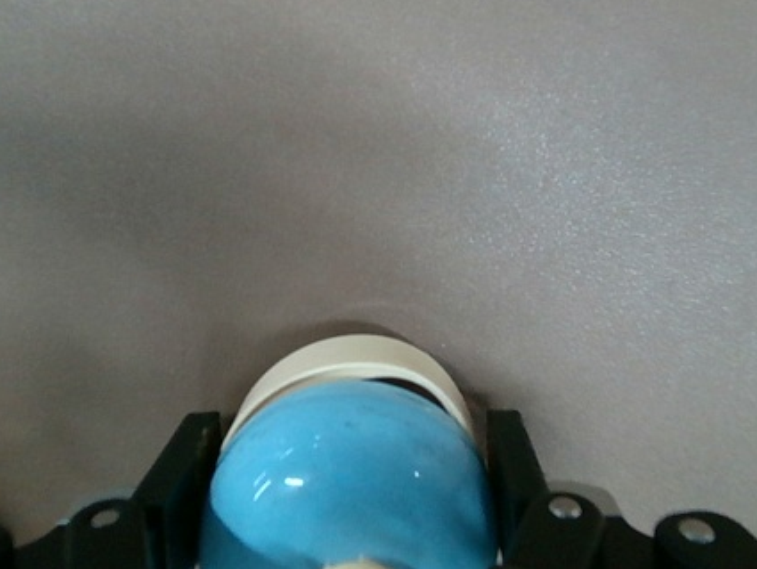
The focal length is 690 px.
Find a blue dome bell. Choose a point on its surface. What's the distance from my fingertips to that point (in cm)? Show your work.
Where the fingertips would meet: pixel (352, 441), depth ≈ 16.4 cm
Blue dome bell: pixel (342, 489), depth ≈ 12.2 cm
Forward = object depth − fingertip depth = 12.2 − 16.4 = -4.2 cm
Right of the fingertips ≈ 0.1 cm
Down from the fingertips ≈ -0.7 cm
Distance = √(forward² + right² + down²) = √((-4.2)² + 0.1² + (-0.7)²) = 4.3 cm
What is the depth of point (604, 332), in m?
0.159
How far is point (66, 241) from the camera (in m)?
0.153
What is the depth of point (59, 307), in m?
0.154
